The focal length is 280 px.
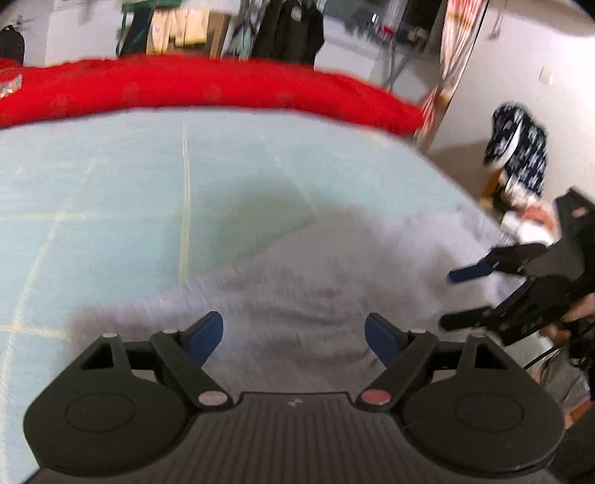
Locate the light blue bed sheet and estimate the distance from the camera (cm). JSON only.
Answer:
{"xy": [111, 208], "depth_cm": 23.9}

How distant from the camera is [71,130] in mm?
361

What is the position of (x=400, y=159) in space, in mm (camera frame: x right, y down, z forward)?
(271, -230, 641)

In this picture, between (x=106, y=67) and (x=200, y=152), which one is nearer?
(x=200, y=152)

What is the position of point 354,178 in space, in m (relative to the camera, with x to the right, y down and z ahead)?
(0.101, -0.120, 0.444)

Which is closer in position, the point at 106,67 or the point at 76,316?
the point at 76,316

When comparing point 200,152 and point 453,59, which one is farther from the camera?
point 453,59

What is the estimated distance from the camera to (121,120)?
16.99 inches

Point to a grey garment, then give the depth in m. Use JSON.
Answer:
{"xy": [316, 275], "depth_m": 0.234}

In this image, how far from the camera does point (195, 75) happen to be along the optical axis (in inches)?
20.36

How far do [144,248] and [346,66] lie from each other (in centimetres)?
267.3

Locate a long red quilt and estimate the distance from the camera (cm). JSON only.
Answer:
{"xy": [208, 86], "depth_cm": 53.6}

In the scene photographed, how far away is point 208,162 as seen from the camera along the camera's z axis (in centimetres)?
35.8

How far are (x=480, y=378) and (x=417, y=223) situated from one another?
0.354 metres

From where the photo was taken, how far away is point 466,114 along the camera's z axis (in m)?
1.416

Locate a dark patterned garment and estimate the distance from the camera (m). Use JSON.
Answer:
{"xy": [517, 148], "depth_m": 0.869}

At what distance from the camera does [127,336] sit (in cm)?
15.0

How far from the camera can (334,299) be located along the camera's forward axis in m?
0.219

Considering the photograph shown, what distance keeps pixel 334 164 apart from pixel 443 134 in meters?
1.676

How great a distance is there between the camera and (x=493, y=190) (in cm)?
101.9

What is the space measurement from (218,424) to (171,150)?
0.399 m
